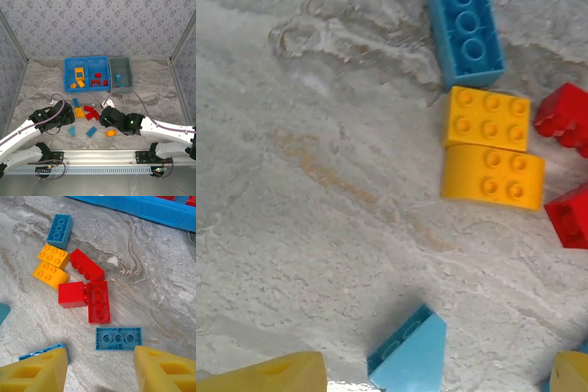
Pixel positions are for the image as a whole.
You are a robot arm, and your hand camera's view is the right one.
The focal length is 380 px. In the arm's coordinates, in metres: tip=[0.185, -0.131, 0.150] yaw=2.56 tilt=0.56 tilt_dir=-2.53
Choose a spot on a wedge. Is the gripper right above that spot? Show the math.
Wedge: pixel (409, 365)
Where the gripper would land: (387, 304)
Gap right in the picture ≈ 0.009 m
Gap up in the picture ≈ -0.028 m
Picture right, in the arm's axes = (cos(yaw), sin(yaw)) = (cos(2.56), sin(2.56)) = (-0.836, 0.549)
Picture up, in the arm's axes = (-sin(yaw), cos(yaw)) = (-0.549, -0.836)
Move = gap right · picture right + gap up · picture up = 0.009 · (-0.836, 0.549) + (-0.028) · (-0.549, -0.836) = (0.008, 0.028) m
Target = tip + move = (0.185, -0.131) + (0.008, 0.028) = (0.193, -0.103) m
Length of the move = √(0.008² + 0.028²) = 0.029 m
Lined up (within 0.02 m)? 0.029 ≥ 0.02, so no
